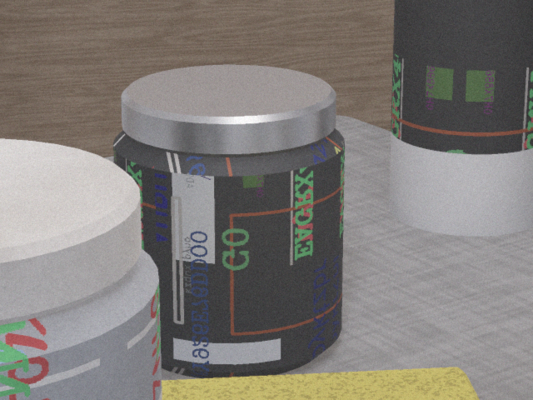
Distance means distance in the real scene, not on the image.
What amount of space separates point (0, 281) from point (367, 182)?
0.52m

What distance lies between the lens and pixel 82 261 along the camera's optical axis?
0.921ft

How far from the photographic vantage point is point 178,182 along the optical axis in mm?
529

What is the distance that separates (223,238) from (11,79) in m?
2.56

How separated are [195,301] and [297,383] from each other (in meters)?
0.07

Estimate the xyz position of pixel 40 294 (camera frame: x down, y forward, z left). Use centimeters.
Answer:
(1.7, 27.6, 4.2)

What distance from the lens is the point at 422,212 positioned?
27.85 inches

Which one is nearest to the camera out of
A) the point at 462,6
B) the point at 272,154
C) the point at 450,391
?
the point at 450,391

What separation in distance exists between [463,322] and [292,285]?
0.313 feet

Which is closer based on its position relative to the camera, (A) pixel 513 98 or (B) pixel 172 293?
(B) pixel 172 293

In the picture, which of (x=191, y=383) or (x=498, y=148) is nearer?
(x=191, y=383)

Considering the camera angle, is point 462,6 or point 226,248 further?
point 462,6

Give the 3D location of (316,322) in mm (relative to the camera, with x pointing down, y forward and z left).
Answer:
(46, 559, -18)

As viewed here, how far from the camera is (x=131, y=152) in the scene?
0.54 meters

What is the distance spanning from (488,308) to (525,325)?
0.84 inches

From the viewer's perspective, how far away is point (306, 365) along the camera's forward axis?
0.57 metres

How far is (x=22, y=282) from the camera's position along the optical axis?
10.74 inches

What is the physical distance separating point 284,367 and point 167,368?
44mm

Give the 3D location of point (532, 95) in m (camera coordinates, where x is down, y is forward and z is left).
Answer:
(-0.048, 0.688, -0.122)

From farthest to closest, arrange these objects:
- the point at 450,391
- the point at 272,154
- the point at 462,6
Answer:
the point at 462,6 > the point at 272,154 > the point at 450,391

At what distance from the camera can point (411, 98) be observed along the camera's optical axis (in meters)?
0.70

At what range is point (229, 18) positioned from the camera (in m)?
3.09

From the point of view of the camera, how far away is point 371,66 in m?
3.19
